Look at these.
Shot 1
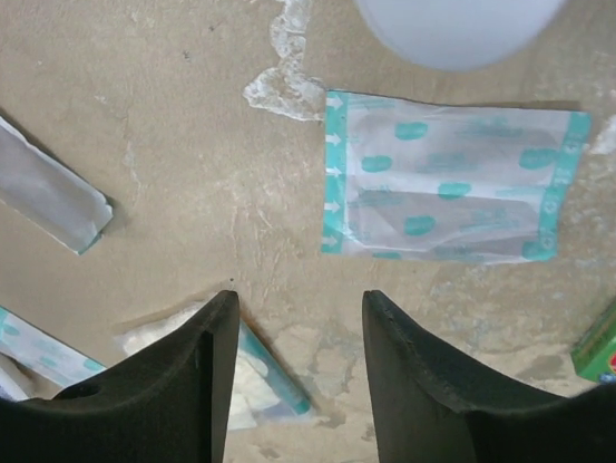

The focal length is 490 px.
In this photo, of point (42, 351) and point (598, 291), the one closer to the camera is point (598, 291).
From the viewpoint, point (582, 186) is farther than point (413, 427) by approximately 0.09 m.
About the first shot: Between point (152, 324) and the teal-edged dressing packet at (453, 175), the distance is 0.18 m.
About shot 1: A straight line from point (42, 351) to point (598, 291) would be 0.31 m long.
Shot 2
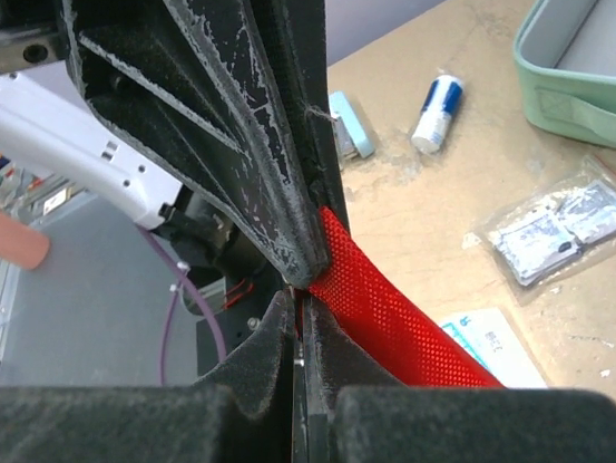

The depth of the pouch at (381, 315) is 0.13 m.
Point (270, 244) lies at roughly 0.12 m from the camera.
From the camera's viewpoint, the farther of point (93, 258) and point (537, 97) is point (93, 258).
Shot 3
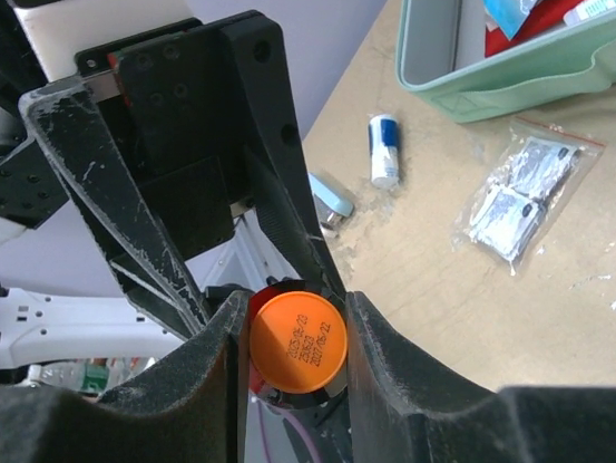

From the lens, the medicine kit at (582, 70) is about 0.36 m away.
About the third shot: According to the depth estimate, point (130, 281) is 0.21 m from the camera.
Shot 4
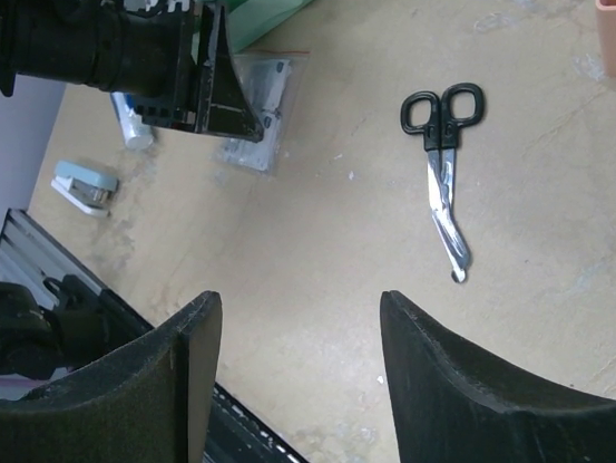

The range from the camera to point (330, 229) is 0.41 m.
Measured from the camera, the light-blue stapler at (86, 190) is 0.58 m away.
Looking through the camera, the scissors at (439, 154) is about 0.36 m away.
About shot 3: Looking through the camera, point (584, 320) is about 0.36 m away.
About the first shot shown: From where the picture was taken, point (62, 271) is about 0.27 m away.
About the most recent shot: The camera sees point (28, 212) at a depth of 0.69 m.
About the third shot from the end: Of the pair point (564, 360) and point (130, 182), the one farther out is point (130, 182).
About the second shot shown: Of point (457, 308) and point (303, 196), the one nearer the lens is point (303, 196).
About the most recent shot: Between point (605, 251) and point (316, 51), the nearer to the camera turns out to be point (605, 251).
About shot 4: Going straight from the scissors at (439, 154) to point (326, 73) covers 0.13 m.
